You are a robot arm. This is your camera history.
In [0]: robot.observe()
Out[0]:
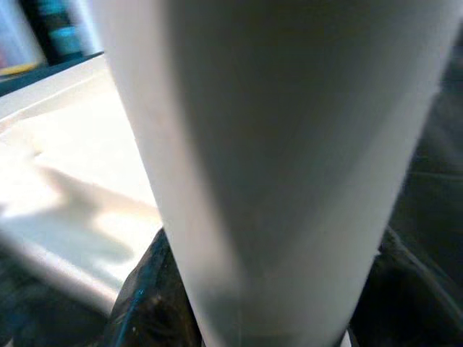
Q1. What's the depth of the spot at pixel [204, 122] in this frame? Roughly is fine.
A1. 2 inches

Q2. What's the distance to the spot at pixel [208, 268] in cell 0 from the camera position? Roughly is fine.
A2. 2 inches

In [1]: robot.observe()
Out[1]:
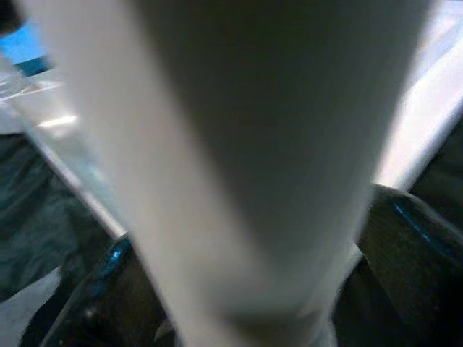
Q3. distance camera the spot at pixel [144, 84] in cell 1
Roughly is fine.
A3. 2 inches

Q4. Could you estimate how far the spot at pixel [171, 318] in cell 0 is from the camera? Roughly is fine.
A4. 2 inches

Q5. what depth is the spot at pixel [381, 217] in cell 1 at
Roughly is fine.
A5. 3 inches

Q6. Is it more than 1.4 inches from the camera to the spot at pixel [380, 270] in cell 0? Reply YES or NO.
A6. YES

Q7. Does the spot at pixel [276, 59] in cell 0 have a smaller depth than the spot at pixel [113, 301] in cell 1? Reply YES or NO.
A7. YES

